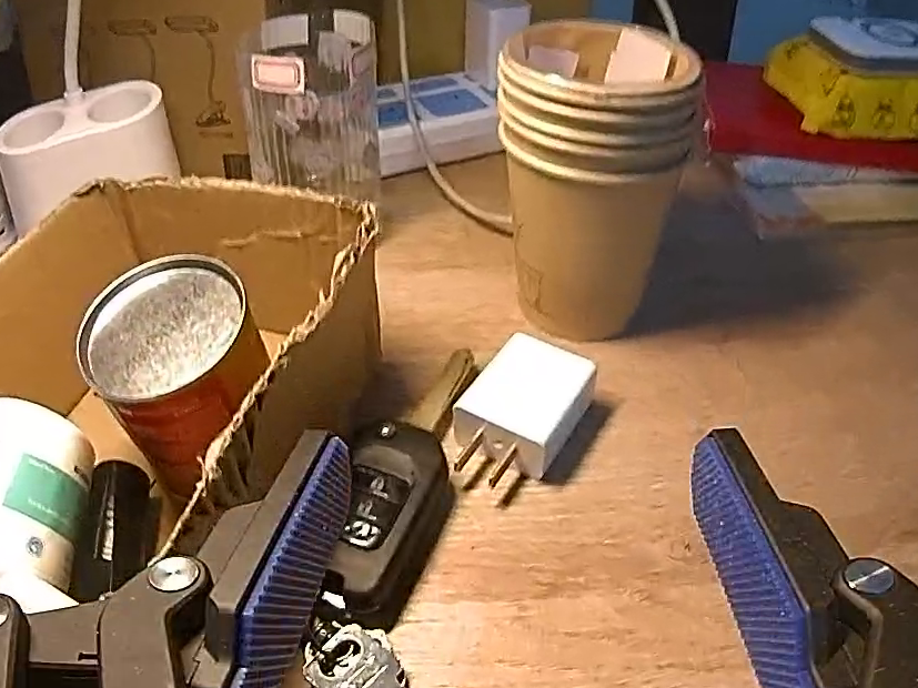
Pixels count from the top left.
The white charger plug seen at column 525, row 406 has a width of 1.5 inches.
Checking the white charger plug seen at column 525, row 406 against the box seen at column 320, row 312, the farther from the camera turns out to be the white charger plug.
